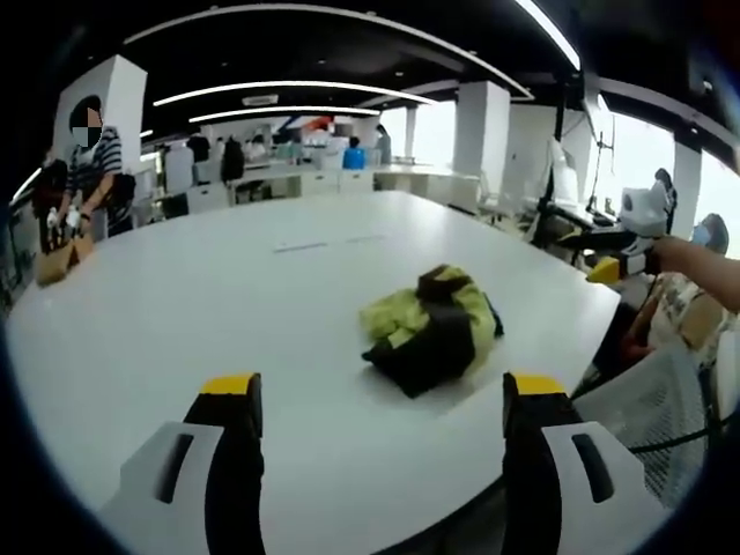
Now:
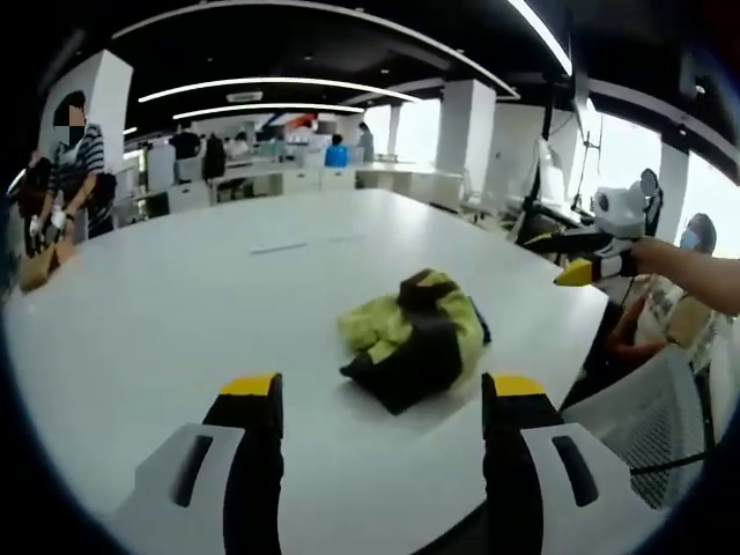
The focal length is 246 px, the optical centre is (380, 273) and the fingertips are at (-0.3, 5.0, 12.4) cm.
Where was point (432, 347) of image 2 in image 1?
[447, 335]
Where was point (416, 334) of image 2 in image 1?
[433, 323]
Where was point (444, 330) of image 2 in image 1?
[459, 320]
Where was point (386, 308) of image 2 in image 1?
[406, 300]
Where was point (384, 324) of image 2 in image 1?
[403, 314]
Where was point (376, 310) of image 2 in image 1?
[396, 302]
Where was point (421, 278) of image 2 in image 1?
[438, 272]
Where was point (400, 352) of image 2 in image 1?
[417, 338]
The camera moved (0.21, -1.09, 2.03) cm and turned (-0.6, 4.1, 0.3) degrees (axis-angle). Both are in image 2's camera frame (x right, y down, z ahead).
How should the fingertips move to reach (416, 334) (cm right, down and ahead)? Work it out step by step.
Match in image 1: (433, 323)
Lens distortion: small
Without the rotation = (433, 323) rotated by (0.6, -4.1, -0.3) degrees = (415, 319)
Disparity in y = 319 - 334 = -15 px
Pixels from centre = 319 - 273 = 46 px
Depth = (focal length * move down - pixels from centre * move ahead) / disparity = (246 * (-1.09) - 46 * 2.03) / (-15) = (-268.14 - 93.38) / (-15) = -361.52 / (-15) = 24.1 cm
Right of the camera ≈ 3.7 cm
Down from the camera ≈ 6.2 cm
From the fingertips = (right, down, depth) - fingertips = (3.7, 6.2, 24.1) - (-0.3, 5.0, 12.4) = (4.0, 1.2, 11.7) cm
Is that point where the fingertips would close? no
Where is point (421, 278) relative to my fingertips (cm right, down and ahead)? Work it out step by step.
Match in image 1: (438, 272)
Lens distortion: small
Without the rotation = (438, 272) rotated by (0.6, -4.1, -0.3) degrees = (420, 269)
Disparity in y = 269 - 278 = -9 px, too small to triangulate
Depth by eye ≈ 32.1 cm
Right of the camera = (x - centre x) * depth / focal length = (421 - 380) * 32.1 / 246 = 5.4 cm
Down from the camera = (y - centre y) * depth / focal length = (278 - 273) * 32.1 / 246 = 0.7 cm
From the fingertips = (right, down, depth) - fingertips = (5.4, 0.7, 32.1) - (-0.3, 5.0, 12.4) = (5.7, -4.3, 19.7) cm
Is that point where the fingertips would close? no
